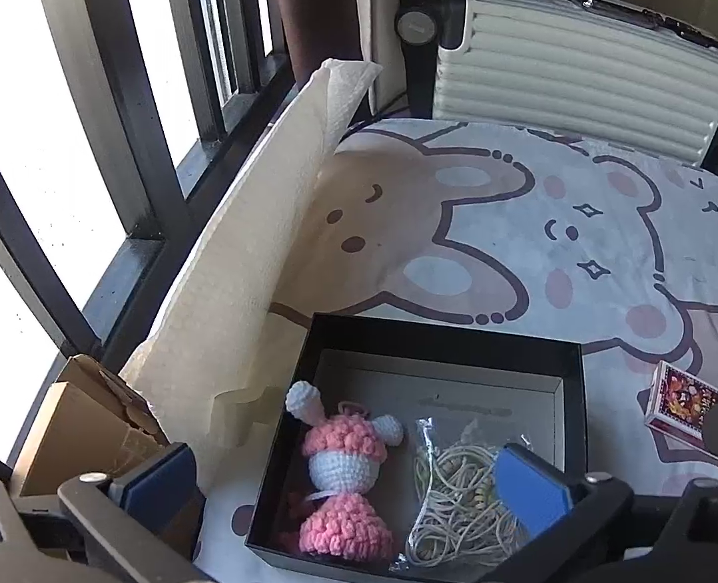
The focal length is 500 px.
Query: depth of point [172, 299]
Result: About 26.4 centimeters.
Query: distance from camera to point [603, 365]?
Result: About 38.4 centimeters.
Query: Give the pixel coordinates of the black square cardboard box.
Result: [571, 380]
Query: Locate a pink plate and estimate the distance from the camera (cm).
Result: Pink plate not found.
